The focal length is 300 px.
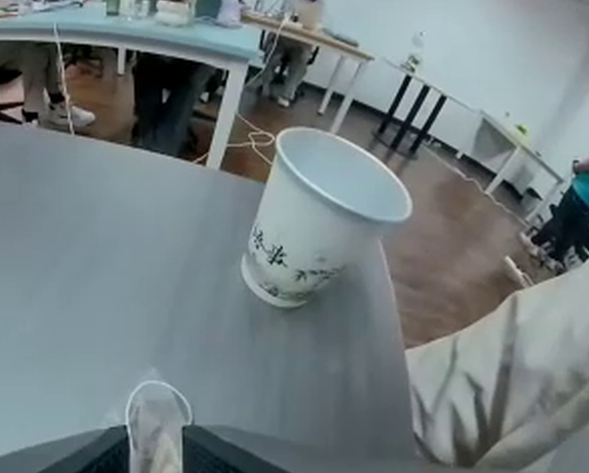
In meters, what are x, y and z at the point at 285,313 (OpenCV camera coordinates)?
(-0.004, 0.047, 0.187)

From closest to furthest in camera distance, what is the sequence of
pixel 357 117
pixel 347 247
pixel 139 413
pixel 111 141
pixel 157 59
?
pixel 139 413 < pixel 347 247 < pixel 157 59 < pixel 111 141 < pixel 357 117

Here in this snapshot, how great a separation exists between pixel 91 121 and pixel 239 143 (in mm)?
966

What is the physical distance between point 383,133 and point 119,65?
2.85 m

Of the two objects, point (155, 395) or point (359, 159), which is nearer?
point (155, 395)

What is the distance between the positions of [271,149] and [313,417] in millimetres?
2111

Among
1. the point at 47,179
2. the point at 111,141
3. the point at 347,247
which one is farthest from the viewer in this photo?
the point at 111,141

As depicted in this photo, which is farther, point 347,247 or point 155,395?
point 347,247

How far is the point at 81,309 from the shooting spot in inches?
4.99

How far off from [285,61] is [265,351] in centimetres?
324.0

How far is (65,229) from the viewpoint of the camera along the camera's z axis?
157 millimetres

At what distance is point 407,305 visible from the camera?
1.58 m

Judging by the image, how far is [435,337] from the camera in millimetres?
1521

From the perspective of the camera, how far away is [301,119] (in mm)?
2879

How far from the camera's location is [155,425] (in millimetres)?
109

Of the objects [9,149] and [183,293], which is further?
[9,149]

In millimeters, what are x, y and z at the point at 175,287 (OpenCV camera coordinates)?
(-68, 30, 165)

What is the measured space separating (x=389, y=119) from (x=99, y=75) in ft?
10.10

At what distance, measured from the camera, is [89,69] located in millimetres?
2154

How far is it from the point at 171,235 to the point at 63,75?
1.68 m

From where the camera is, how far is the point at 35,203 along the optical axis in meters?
0.16

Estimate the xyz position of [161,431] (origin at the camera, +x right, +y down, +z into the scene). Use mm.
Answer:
(-54, 90, 111)

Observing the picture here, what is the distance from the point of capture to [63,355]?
0.346 ft
